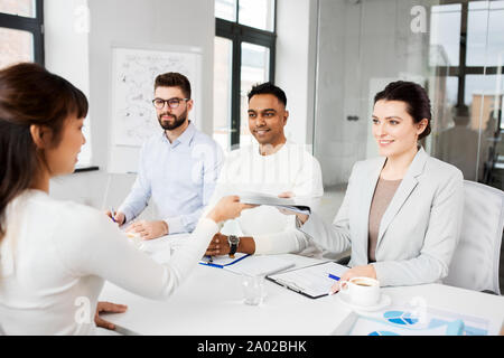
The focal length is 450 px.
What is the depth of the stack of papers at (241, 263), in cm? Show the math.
Edge pixels: (201, 260), (290, 268)
True size ≈ 31.9 cm
Apparent size = sqrt((290 - 201)^2 + (268 - 260)^2) = 89 px
Distance = focal length * true size / apparent size = 450 * 31.9 / 89 = 161.3 cm
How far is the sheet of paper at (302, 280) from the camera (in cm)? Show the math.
Edge pixels: (274, 283), (347, 267)
True size ≈ 23.8 cm
Apparent size = sqrt((347 - 274)^2 + (283 - 267)^2) = 75 px
Distance = focal length * true size / apparent size = 450 * 23.8 / 75 = 142.8 cm
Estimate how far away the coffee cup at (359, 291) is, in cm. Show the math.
Edge pixels: (339, 291), (380, 291)
True size ≈ 11.2 cm
Apparent size = 380 - 339 = 41 px
Distance = focal length * true size / apparent size = 450 * 11.2 / 41 = 122.9 cm
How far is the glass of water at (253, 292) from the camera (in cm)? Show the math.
Edge pixels: (253, 276), (253, 305)
True size ≈ 8.2 cm
Apparent size = 305 - 276 = 29 px
Distance = focal length * true size / apparent size = 450 * 8.2 / 29 = 127.2 cm
